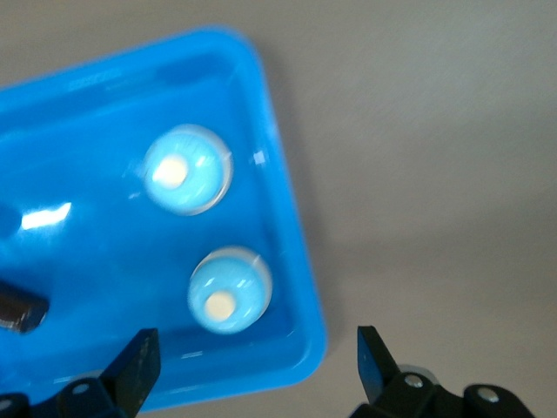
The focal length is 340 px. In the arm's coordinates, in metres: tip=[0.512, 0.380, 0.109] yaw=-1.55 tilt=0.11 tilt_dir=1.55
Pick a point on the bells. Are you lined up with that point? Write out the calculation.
Bells: at (185, 169)
Going straight down, the gripper lands at: (280, 269)
Gap right in the picture ≈ -0.058 m
Gap up in the picture ≈ 0.080 m
Picture right, in the arm's axes = (cos(yaw), sin(yaw)) = (cos(-1.55), sin(-1.55)) = (0.021, -1.000)
Picture up, in the arm's axes = (-sin(yaw), cos(yaw)) = (1.000, 0.021)
Move = gap right × picture right + gap up × picture up = -0.058 × (0.021, -1.000) + 0.080 × (1.000, 0.021) = (0.079, 0.060) m
New position = tip + move = (0.512, 0.380) + (0.079, 0.060) = (0.591, 0.440) m
Length of the move = √(0.079² + 0.060²) = 0.099 m
Lined up (within 0.02 m)? 0.099 ≥ 0.02, so no
